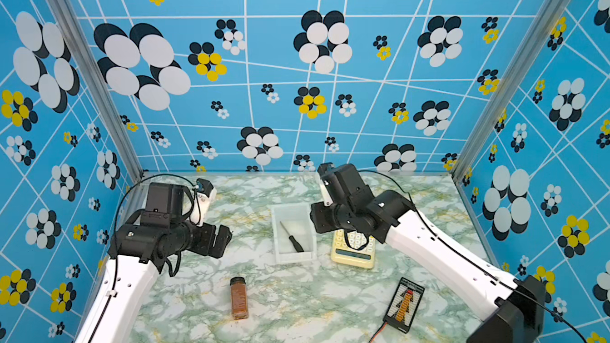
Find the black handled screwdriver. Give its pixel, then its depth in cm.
(297, 246), 101.8 cm
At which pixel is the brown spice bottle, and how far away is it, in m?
(239, 288), 0.910 m
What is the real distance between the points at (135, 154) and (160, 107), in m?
0.236
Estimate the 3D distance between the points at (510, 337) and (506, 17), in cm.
81.9
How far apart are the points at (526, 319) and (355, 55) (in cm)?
74.7
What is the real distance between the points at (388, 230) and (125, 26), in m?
0.827
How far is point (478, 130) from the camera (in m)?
1.090
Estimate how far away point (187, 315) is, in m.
0.906
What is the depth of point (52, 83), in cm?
81.6
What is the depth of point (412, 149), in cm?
119.1
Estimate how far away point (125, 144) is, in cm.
114.0
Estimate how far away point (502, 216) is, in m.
1.030
